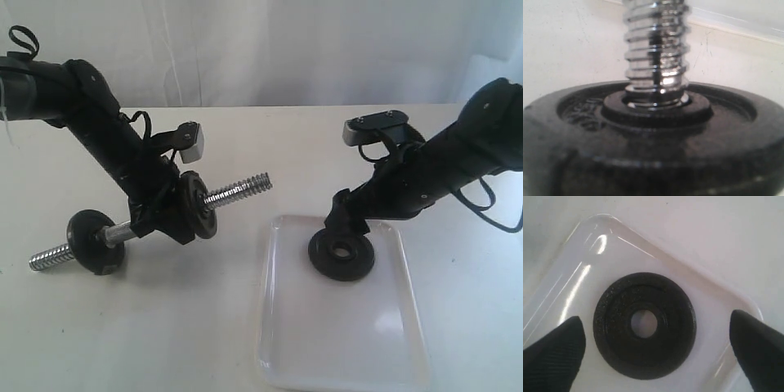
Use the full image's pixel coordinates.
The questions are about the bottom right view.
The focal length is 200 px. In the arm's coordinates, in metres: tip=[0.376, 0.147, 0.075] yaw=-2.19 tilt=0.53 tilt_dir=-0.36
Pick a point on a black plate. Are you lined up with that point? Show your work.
Black plate: pixel (673, 335)
Where the gripper would land: (660, 331)
Gap right in the image ~ 0.012 m
Gap up in the image ~ -0.003 m
Image right, in the arm's axes = (cos(yaw), sin(yaw)) = (cos(-2.19), sin(-2.19)) = (-0.580, -0.814)
Image up, in the arm's axes = (-sin(yaw), cos(yaw)) = (0.814, -0.580)
Move = gap right * image right + gap up * image up = 0.012 * (-0.580, -0.814) + (-0.003) * (0.814, -0.580) = (-0.009, -0.008) m
New position = tip + move = (0.376, 0.147) + (-0.009, -0.008) = (0.367, 0.139) m
Length of the move = sqrt((-0.009)**2 + (-0.008)**2) = 0.012 m
Lined up (within 0.02 m)? 0.012 < 0.02, so yes
